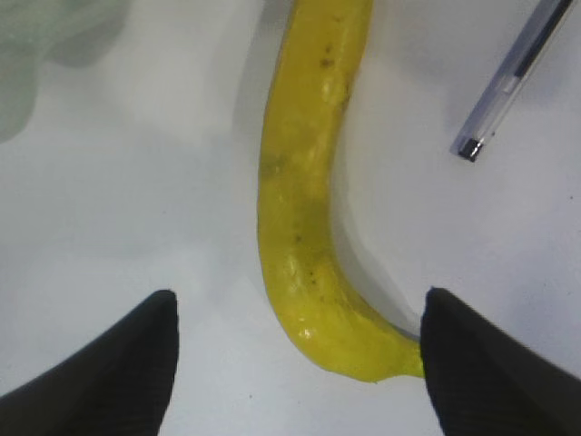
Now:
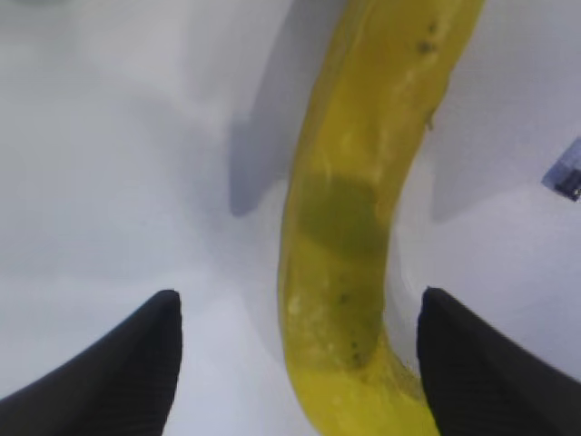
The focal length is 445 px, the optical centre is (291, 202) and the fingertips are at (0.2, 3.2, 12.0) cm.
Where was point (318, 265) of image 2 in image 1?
[278, 217]
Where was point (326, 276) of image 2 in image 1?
[285, 227]
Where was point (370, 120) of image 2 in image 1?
[299, 114]
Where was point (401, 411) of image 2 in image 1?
[356, 326]
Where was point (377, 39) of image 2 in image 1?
[295, 61]
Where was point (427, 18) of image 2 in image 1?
[324, 43]
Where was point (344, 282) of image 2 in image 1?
[297, 227]
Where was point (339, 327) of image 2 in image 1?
[298, 260]
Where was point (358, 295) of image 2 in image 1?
[308, 235]
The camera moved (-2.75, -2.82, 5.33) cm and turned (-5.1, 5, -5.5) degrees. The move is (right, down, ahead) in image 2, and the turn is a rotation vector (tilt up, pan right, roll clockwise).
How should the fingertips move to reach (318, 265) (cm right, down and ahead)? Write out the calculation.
Match in image 1: (278, 217)
Lens distortion: small
With the camera's turn undone = (278, 217) rotated by (5.1, -5, 5.5) degrees = (239, 174)
Parallax in y = 174 − 265 = -91 px
Pixels from centre = 174 − 202 = -28 px
Depth = (focal length × move down − pixels from centre × move ahead) ÷ parallax = (445 × (-2.82) − (-28) × 5.33) ÷ (-91) = (-1254.9 − (-149.24)) ÷ (-91) = -1105.66 ÷ (-91) = 12.2 cm
Right of the camera = (x − centre x) × depth ÷ focal length = (318 − 291) × 12.2 ÷ 445 = 0.7 cm
Down from the camera = (y − centre y) × depth ÷ focal length = (265 − 202) × 12.2 ÷ 445 = 1.7 cm
From the fingertips = (right, down, depth) − fingertips = (0.7, 1.7, 12.2) − (0.2, 3.2, 12.0) = (0.5, -1.5, 0.2) cm
Between the fingers? maybe
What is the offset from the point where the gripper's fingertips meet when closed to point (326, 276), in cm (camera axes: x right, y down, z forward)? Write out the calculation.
Match in image 1: (285, 227)
Lens distortion: small
With the camera's turn undone = (285, 227) rotated by (5.1, -5, 5.5) degrees = (246, 185)
Parallax in y = 185 − 276 = -91 px
Pixels from centre = 185 − 202 = -17 px
Depth = (focal length × move down − pixels from centre × move ahead) ÷ parallax = (445 × (-2.82) − (-17) × 5.33) ÷ (-91) = (-1254.9 − (-90.61)) ÷ (-91) = -1164.29 ÷ (-91) = 12.8 cm
Right of the camera = (x − centre x) × depth ÷ focal length = (326 − 291) × 12.8 ÷ 445 = 1.0 cm
Down from the camera = (y − centre y) × depth ÷ focal length = (276 − 202) × 12.8 ÷ 445 = 2.1 cm
From the fingertips = (right, down, depth) − fingertips = (1.0, 2.1, 12.8) − (0.2, 3.2, 12.0) = (0.8, -1.1, 0.8) cm
Between the fingers? maybe
